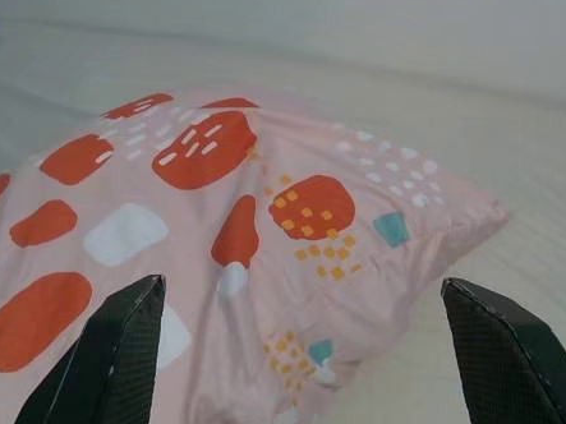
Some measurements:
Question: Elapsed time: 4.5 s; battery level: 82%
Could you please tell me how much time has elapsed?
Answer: The elapsed time is 4.5 s.

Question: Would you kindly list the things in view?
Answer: A patterned pink pillow or pillow cover, a whitish surface and two dark gripper fingers.

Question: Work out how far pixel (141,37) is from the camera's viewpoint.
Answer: 91.9 centimeters

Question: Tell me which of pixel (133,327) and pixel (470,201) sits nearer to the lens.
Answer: Pixel (133,327)

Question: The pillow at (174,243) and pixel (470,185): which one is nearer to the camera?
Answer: The pillow at (174,243)

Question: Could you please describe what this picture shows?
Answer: A pale pink, pillow-like piece of fabric with red-orange blobs and small yellow, white and teal shapes lies on a plain whitish surface, with two dark gripper fingers at the lower edges of the view.

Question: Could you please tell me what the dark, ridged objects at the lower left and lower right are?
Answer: They appear to be the two fingers of the gripper.

